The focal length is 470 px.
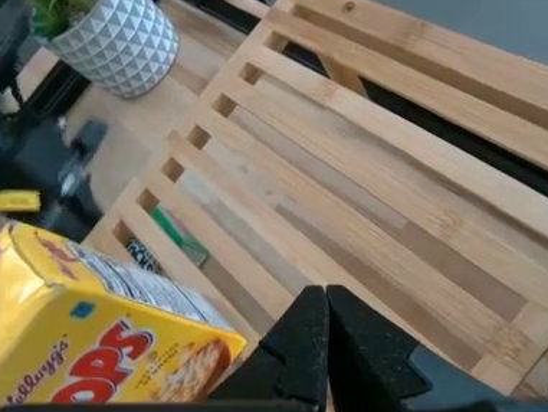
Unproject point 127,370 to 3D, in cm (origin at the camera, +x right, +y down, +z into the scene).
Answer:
(-6.0, 6.8, 19.0)

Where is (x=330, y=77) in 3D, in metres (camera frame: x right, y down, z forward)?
(0.035, -0.081, 0.294)

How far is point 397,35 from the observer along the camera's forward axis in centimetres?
26.8

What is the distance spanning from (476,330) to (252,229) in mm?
129

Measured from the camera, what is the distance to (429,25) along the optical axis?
0.854 ft

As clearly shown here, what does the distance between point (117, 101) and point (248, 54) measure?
0.394 meters

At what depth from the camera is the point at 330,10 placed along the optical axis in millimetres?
299

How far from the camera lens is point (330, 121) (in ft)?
0.889

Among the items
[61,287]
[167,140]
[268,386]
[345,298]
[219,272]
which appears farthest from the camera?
[167,140]

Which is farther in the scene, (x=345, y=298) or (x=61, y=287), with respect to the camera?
(x=61, y=287)

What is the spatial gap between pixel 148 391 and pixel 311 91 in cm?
18.6

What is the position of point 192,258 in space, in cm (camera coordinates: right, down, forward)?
(-4.9, 3.2, 28.1)

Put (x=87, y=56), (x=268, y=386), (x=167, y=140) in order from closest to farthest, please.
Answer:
(x=268, y=386)
(x=167, y=140)
(x=87, y=56)

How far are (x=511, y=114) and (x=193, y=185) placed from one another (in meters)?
0.186

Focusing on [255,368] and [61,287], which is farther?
[61,287]

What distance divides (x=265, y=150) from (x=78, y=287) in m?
0.156

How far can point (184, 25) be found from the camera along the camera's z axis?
25.47 inches

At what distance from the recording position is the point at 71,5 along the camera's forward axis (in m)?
0.534

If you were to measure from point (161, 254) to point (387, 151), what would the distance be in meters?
0.150

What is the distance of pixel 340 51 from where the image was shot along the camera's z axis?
0.283 metres

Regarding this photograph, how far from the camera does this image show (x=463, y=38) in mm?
247

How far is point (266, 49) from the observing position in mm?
313
